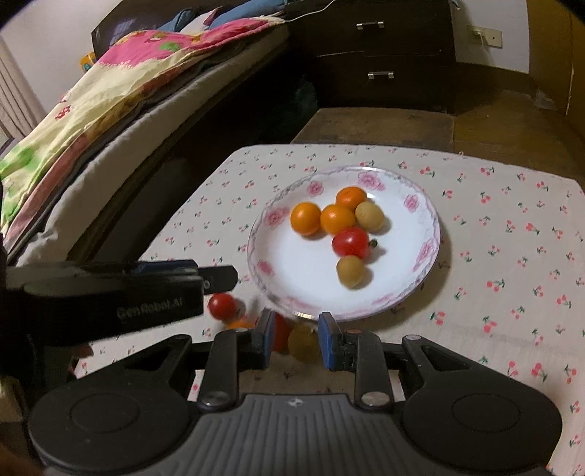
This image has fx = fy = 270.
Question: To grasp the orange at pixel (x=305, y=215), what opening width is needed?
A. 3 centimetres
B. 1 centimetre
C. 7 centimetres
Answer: A. 3 centimetres

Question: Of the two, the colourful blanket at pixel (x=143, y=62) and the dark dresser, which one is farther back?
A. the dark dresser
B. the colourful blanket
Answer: A. the dark dresser

